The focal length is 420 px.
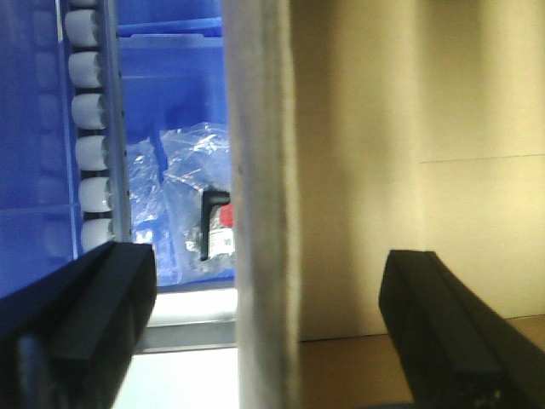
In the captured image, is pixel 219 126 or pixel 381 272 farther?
pixel 219 126

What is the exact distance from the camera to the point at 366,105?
295 mm

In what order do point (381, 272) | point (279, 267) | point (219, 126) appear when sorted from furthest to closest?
point (219, 126)
point (381, 272)
point (279, 267)

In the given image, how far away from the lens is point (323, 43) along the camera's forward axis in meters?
0.288

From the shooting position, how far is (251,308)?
7.3 cm

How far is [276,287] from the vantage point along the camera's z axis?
0.219 feet

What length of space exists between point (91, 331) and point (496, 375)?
0.070 m

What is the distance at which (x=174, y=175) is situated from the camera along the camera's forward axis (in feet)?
2.814

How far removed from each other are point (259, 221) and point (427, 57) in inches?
10.78

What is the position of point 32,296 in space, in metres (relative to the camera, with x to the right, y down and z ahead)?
(-0.043, 0.021, 0.080)

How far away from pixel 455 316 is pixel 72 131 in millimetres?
342

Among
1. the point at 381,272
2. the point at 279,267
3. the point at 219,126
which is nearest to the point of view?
the point at 279,267

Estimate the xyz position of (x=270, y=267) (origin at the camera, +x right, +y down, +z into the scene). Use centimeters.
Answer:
(0.1, 1.3, 6.7)

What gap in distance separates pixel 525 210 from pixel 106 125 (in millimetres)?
342

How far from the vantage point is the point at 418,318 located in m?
0.090

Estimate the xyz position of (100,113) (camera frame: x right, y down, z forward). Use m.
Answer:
(-0.140, -0.061, 0.363)

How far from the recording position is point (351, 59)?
292 millimetres

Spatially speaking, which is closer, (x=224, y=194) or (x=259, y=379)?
(x=259, y=379)

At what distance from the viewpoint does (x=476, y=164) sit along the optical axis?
0.315 metres

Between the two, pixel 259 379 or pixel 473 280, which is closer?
pixel 259 379

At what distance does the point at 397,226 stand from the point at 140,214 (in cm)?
65.0

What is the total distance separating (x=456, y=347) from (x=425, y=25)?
273 mm

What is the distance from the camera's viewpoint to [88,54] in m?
0.361
